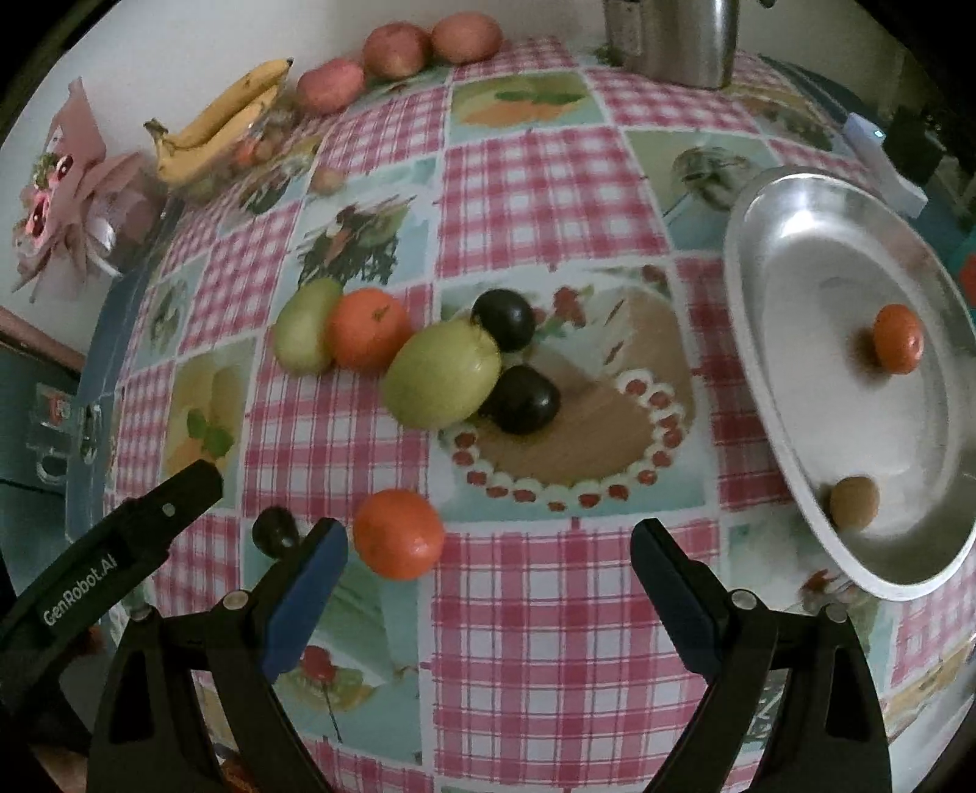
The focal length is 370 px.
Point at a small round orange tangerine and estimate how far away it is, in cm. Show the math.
Pixel: (371, 326)
Endpoints: (339, 366), (392, 296)
Size in the image = √((392 - 339)² + (366 - 296)²) = 88 px
True size ≈ 4.0 cm
Depth = focal length · true size / size in the image = 370 · 4.0 / 88 = 16.8 cm
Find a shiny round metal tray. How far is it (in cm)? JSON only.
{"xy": [784, 254], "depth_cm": 14.2}
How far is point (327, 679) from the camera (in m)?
0.145
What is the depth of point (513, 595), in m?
0.143
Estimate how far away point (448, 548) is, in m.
0.154
